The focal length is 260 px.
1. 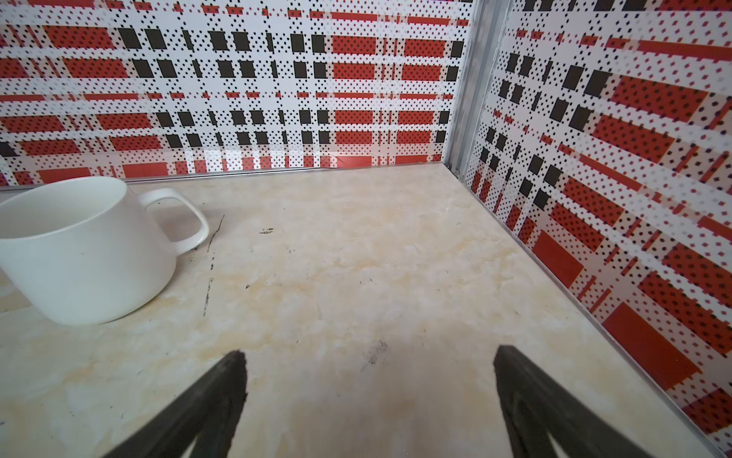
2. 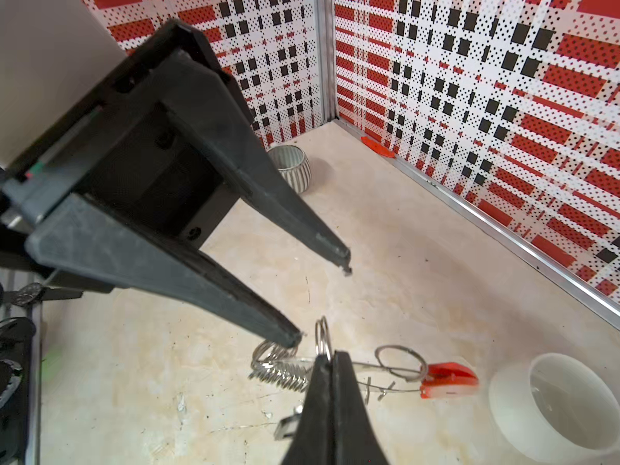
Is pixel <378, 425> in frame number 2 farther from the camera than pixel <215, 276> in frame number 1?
yep

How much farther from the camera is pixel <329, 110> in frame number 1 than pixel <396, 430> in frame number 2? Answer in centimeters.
13.6 cm

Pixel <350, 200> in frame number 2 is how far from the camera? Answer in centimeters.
55.2 cm

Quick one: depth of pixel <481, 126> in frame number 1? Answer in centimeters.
46.1 cm

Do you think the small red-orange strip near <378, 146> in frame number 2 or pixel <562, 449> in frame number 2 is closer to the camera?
pixel <562, 449> in frame number 2

